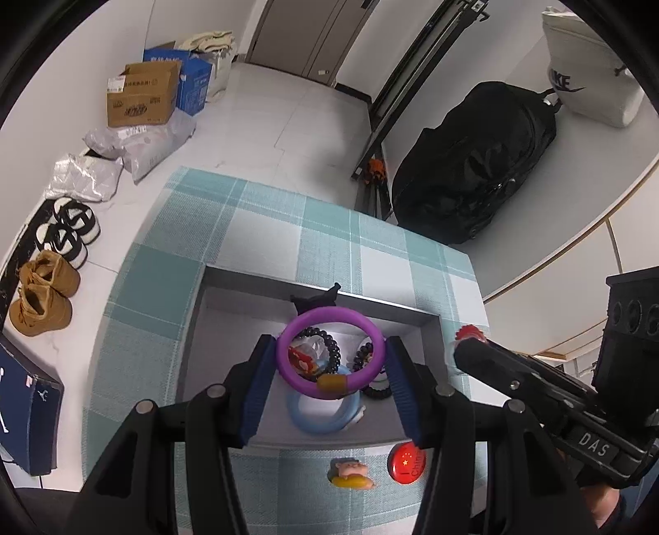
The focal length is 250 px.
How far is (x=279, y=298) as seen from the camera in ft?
0.558

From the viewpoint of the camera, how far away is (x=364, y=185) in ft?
3.612

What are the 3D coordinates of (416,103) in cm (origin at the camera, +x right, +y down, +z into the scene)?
(40.9, -83.0, 92.7)

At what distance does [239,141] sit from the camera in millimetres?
956

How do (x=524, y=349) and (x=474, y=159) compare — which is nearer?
(x=474, y=159)

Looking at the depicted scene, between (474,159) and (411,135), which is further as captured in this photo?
(411,135)

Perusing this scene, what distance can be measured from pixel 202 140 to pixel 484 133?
1036mm

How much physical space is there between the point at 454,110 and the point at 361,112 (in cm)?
160.9

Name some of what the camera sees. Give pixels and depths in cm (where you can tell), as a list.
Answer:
- black bead bracelets [330, 346]
- pale blue ring [317, 416]
- grey tray [310, 291]: 16.1 cm
- checked cloth [268, 231]: 24.6 cm

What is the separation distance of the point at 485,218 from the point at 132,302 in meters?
0.574

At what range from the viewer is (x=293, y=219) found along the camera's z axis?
26.8cm

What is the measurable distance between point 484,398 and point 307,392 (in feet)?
0.873

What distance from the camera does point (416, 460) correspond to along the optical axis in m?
0.175

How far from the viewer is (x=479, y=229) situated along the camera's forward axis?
0.465 meters

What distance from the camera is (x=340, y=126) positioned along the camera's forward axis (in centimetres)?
139.4

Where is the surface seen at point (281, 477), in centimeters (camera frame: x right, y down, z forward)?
(-3.4, 14.2, 14.0)

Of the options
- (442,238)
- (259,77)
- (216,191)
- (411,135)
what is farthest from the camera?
(259,77)

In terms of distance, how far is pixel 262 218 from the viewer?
251mm
